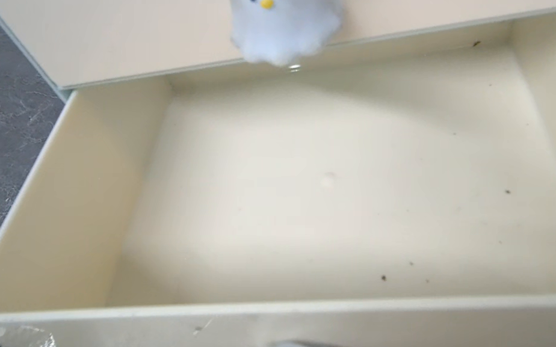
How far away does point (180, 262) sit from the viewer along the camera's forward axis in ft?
0.495

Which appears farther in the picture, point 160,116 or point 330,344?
point 160,116

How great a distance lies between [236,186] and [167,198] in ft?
0.095

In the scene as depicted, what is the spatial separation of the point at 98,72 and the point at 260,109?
7.0 centimetres

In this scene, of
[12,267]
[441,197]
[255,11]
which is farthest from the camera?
[441,197]

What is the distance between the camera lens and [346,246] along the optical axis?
0.138m

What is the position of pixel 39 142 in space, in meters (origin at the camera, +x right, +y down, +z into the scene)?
(-0.181, -0.023, 0.319)

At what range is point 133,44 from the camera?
0.124 meters

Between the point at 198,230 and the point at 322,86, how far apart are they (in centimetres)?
7.9

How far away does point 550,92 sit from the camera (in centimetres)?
13.3

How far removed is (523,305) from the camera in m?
0.071

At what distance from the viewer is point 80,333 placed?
10.1 centimetres

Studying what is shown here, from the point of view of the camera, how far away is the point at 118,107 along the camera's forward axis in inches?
6.45

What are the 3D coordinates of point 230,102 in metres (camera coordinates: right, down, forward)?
(-0.022, -0.031, 0.189)

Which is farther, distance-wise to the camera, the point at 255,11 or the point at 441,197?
the point at 441,197

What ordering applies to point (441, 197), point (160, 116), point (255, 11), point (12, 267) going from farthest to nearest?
point (160, 116) → point (441, 197) → point (12, 267) → point (255, 11)

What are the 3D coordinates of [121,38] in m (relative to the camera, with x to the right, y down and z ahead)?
(-0.046, -0.038, 0.123)

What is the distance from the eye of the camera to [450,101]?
15.8 centimetres

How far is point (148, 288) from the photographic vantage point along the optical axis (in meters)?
0.149

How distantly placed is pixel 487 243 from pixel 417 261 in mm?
23

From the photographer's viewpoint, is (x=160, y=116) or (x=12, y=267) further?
(x=160, y=116)

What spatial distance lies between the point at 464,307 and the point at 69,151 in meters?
0.125

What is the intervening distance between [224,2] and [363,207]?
0.079m
